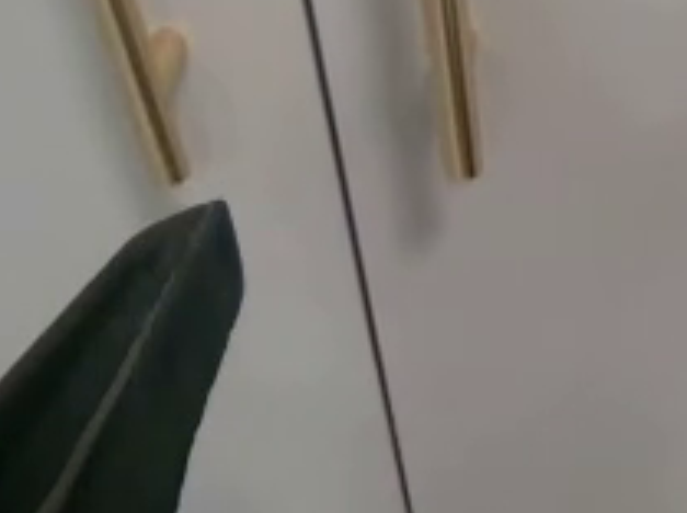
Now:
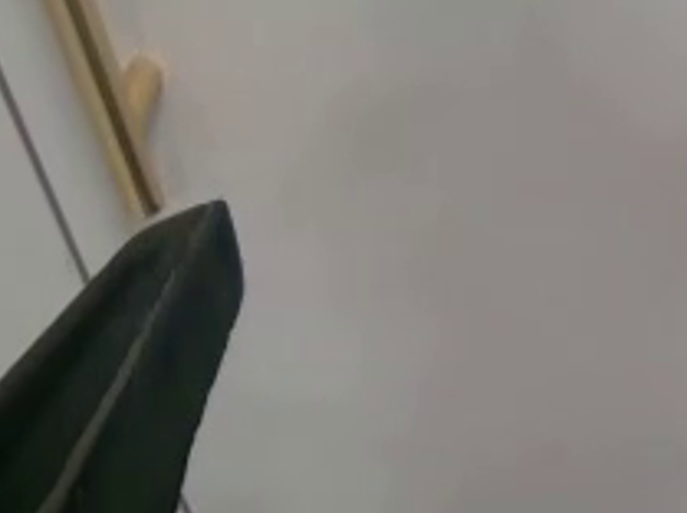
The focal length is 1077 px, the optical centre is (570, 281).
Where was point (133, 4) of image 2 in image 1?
out of view
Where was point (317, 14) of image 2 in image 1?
out of view
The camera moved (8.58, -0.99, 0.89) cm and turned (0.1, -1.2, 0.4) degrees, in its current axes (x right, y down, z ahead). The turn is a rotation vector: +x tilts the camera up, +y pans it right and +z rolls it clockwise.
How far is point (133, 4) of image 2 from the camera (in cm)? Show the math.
In image 1: out of view, so can't triangulate
Depth by eye ≈ 26.4 cm
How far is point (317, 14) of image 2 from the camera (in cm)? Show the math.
In image 1: out of view, so can't triangulate
Depth by eye ≈ 26.9 cm
